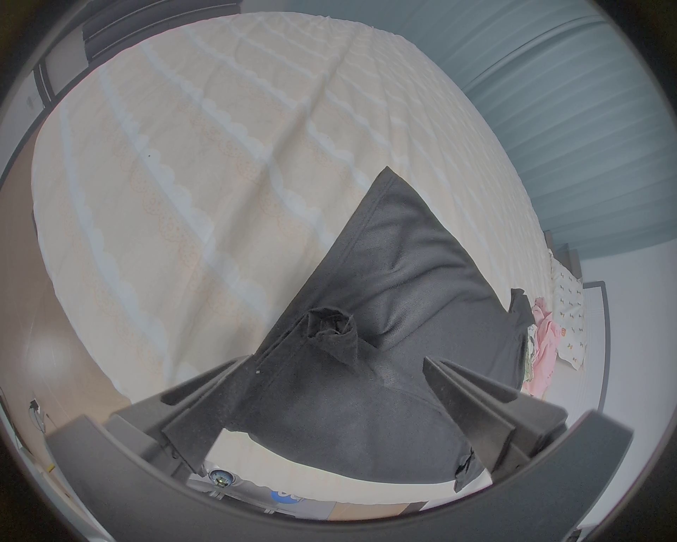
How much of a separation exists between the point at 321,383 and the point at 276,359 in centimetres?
4.0

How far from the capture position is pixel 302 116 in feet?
0.519

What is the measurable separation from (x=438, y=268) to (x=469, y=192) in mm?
214

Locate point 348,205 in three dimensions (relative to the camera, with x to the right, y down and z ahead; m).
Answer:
(0.010, -0.062, 0.167)

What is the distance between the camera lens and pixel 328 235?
0.154m

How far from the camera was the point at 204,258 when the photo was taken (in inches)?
4.31

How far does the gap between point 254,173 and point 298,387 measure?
0.171m

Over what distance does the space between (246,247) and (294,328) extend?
0.224 feet

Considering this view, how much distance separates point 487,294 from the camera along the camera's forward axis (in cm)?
25.6

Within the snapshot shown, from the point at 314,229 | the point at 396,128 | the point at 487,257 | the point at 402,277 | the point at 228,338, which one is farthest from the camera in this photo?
the point at 487,257

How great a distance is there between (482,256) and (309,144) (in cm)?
32.5

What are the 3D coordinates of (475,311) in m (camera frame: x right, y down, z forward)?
(0.211, 0.062, 0.236)

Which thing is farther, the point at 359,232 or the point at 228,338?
the point at 359,232

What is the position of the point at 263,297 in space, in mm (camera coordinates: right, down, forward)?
(-53, 19, 127)

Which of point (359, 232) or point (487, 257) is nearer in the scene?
point (359, 232)

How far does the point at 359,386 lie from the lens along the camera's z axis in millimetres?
141

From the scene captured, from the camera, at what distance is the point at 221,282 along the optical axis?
115mm

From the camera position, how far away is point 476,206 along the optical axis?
291mm

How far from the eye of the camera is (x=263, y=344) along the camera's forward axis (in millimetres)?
118

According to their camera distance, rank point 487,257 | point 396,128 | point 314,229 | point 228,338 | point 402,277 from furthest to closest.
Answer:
1. point 487,257
2. point 396,128
3. point 402,277
4. point 314,229
5. point 228,338

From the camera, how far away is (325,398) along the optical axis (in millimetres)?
127

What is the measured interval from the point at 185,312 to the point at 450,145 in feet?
1.582

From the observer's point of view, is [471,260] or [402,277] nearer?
[402,277]
